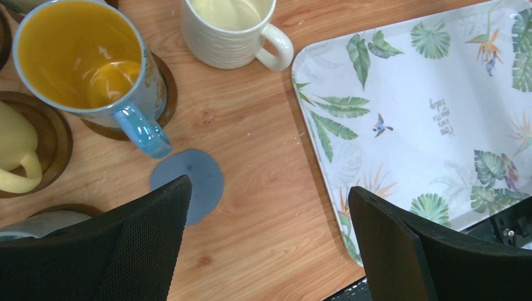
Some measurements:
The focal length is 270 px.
Camera's-eye view: which sideways move, left or right, would carry the gripper clear of the yellow mug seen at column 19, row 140?
A: left
B: right
B: right
Would shoving the dark coaster seen at column 49, row 122 leftward bring it closer to the middle of the picture?
A: no
B: yes
A: no
